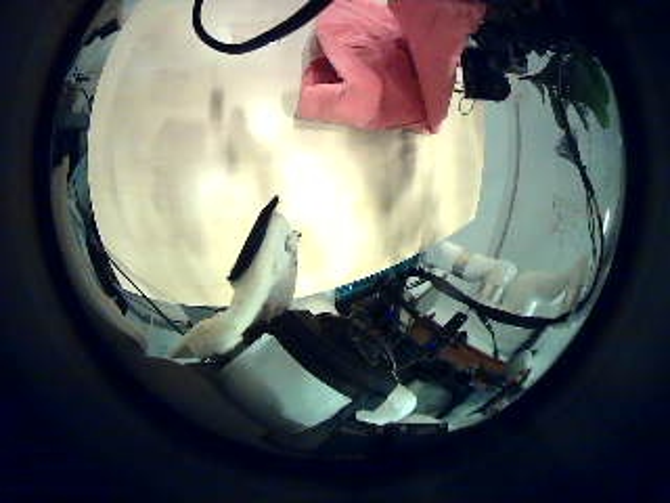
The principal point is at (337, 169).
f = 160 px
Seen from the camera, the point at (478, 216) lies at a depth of 35 inches.
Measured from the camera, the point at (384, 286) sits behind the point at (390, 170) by 4 inches.
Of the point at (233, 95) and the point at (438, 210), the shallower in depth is the point at (233, 95).
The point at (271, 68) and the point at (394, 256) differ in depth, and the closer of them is the point at (271, 68).
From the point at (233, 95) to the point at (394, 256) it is 17 inches.
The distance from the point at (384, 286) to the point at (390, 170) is 15 inches.
